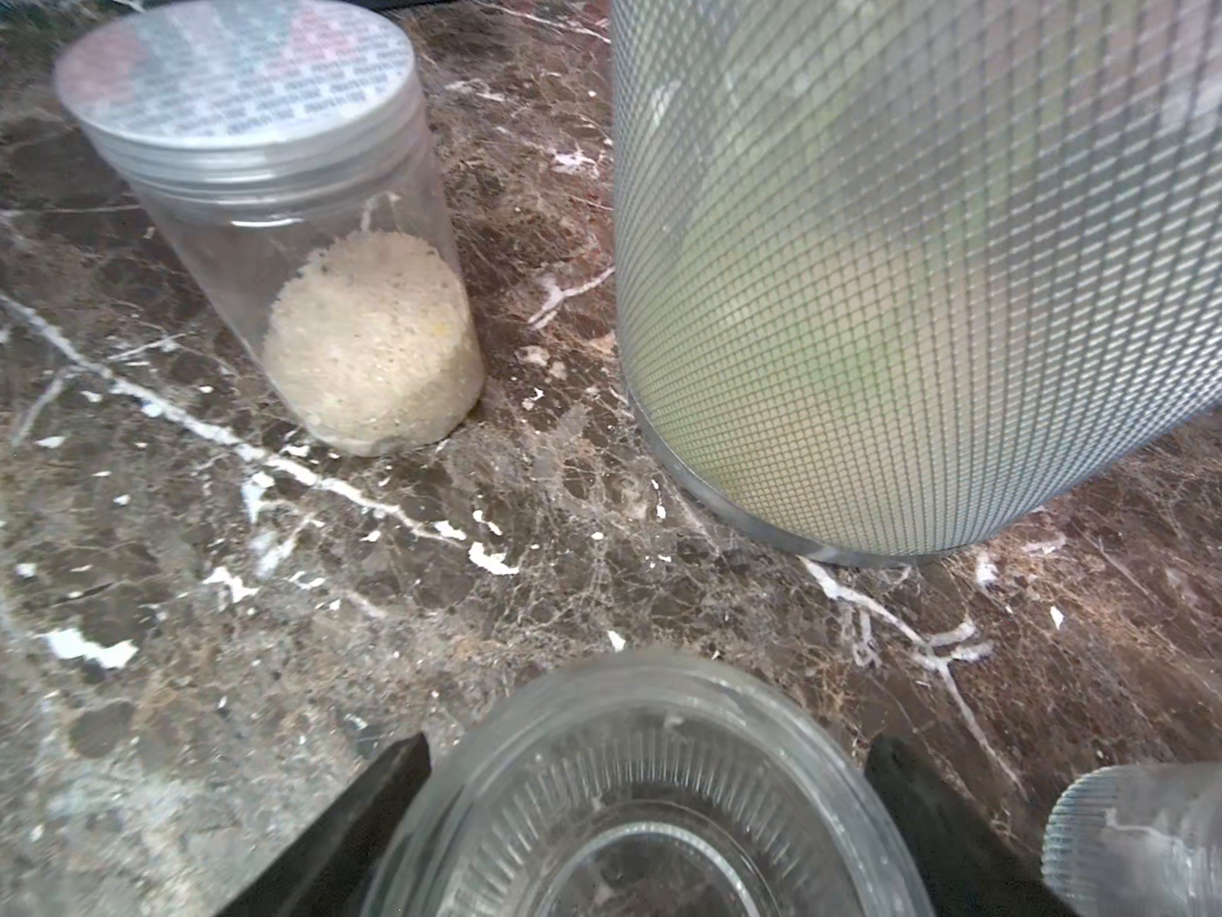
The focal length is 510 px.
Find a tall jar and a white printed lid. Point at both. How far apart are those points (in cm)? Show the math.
Tall jar: at (253, 106), depth ≈ 12.3 cm
White printed lid: at (202, 74), depth ≈ 12.9 cm
Difference in the image plane ≈ 2.0 cm
Depth difference = 12.9 - 12.3 = 0.6 cm
Distance = √(difference in the image plane² + depth difference²) = √(2.0² + 0.6²) = 2.1 cm
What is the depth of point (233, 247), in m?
0.14
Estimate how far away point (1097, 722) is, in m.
0.20
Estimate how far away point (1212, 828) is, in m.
0.13
